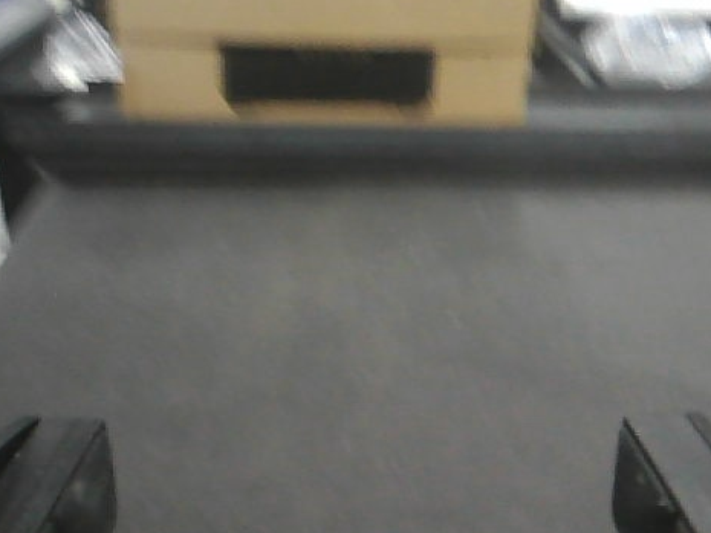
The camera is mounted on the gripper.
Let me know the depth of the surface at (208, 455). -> 535 millimeters
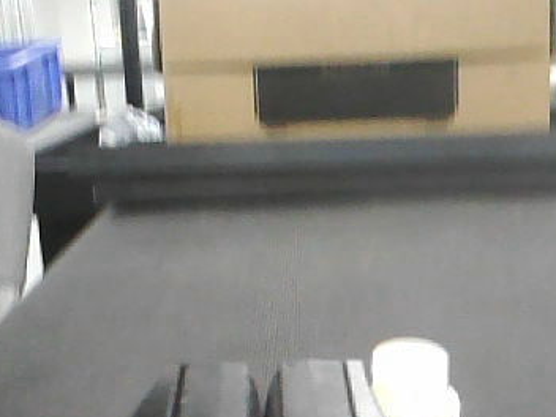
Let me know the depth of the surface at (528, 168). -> 898 millimeters
